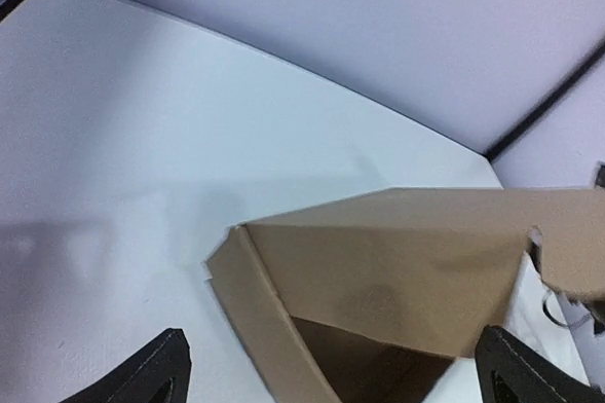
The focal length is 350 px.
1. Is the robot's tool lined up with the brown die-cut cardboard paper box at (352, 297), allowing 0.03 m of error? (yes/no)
No
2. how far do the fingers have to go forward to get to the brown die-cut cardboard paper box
Roughly 0.079 m.
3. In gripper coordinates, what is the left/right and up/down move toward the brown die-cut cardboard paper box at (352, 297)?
Right by 0.015 m, down by 0.057 m.
